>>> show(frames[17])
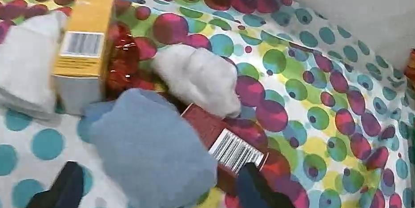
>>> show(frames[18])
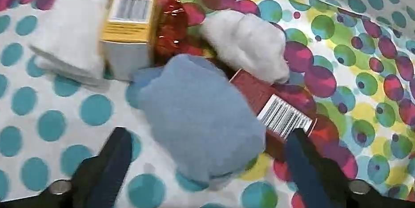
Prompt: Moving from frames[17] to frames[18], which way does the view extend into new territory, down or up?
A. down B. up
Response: A. down

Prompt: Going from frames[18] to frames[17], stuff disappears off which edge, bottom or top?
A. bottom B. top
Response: A. bottom

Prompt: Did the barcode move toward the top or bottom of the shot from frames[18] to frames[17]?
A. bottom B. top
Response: A. bottom

